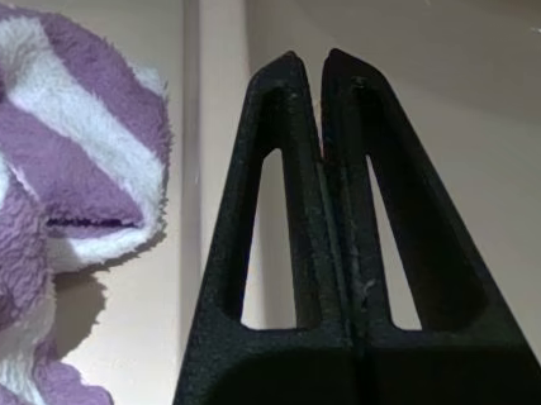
<question>At what distance from the camera does the spot at (198, 46) appear?
Options: 24.8 cm | 13.3 cm | 46.3 cm</question>
<answer>24.8 cm</answer>
<question>Distance from camera: which is greater, the spot at (113, 318) or the spot at (485, 185)?
Options: the spot at (113, 318) | the spot at (485, 185)</question>
<answer>the spot at (485, 185)</answer>
<question>Check if the spot at (101, 303) is closer to camera than the spot at (539, 157).
Options: No | Yes</question>
<answer>Yes</answer>
<question>Give the depth of the spot at (212, 99) relative to the camera.
Options: 14.3 cm | 23.1 cm</question>
<answer>23.1 cm</answer>
<question>What's the distance from my viewpoint to the spot at (494, 219)?
Options: 75.2 cm | 352.8 cm | 162.8 cm | 34.7 cm</question>
<answer>34.7 cm</answer>
